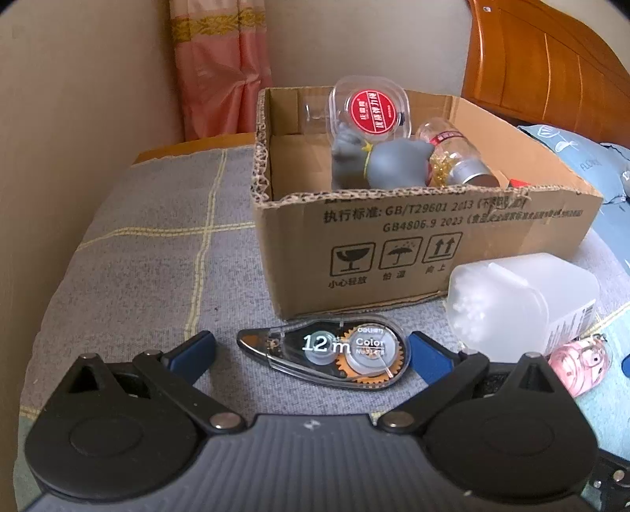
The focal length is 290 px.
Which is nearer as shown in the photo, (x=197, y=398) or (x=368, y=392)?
(x=197, y=398)

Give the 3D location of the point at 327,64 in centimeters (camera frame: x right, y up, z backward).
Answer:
(5.1, 66.4, -81.5)

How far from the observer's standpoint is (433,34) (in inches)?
28.72

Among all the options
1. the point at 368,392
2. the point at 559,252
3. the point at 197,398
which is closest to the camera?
the point at 197,398

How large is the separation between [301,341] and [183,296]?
81 mm

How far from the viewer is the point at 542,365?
0.074m

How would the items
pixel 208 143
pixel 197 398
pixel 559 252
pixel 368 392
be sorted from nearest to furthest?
pixel 197 398
pixel 368 392
pixel 559 252
pixel 208 143

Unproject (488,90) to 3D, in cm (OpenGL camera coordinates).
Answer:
(57.9, 57.3, -71.2)

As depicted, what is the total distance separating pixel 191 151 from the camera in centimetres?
31.6

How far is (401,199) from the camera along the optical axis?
0.363 ft

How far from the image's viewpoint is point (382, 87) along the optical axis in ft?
0.739

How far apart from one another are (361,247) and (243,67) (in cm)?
63.8

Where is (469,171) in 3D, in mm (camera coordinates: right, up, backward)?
(114, 68, -183)

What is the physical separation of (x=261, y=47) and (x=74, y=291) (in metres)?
0.685

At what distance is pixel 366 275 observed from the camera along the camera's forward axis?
0.141 m

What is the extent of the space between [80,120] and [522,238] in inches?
18.50

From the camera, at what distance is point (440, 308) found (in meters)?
0.166

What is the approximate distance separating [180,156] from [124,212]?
0.110m

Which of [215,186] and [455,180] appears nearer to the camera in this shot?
[455,180]

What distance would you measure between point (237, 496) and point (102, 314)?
0.170 m

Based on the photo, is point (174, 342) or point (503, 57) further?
point (503, 57)

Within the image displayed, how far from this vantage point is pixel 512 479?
3.4 centimetres

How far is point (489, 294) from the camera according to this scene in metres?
0.117
